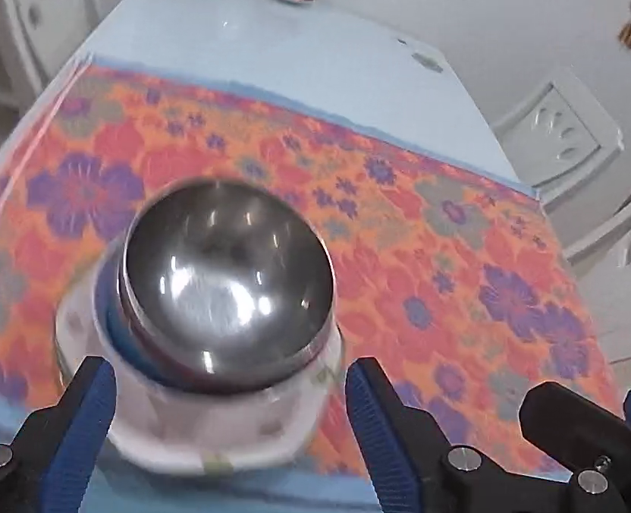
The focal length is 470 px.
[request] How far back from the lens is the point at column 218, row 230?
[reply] About 0.271 m.
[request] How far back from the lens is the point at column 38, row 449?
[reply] About 0.072 m.
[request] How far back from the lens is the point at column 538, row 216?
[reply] About 0.719 m.
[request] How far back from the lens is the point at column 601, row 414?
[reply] About 0.105 m.
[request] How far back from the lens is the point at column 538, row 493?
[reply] About 0.076 m.
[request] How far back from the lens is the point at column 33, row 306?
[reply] About 0.301 m.
